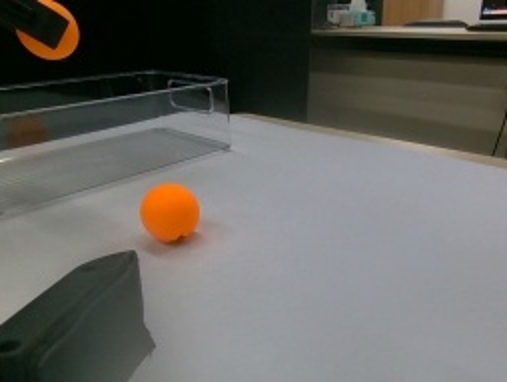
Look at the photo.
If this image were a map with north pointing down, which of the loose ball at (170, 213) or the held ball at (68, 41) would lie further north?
The loose ball.

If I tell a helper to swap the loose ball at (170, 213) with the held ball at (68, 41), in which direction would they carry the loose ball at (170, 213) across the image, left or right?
Left.

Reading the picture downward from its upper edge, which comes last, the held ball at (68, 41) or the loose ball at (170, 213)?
The loose ball.

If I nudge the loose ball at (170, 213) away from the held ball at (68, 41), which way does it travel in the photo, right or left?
Right.

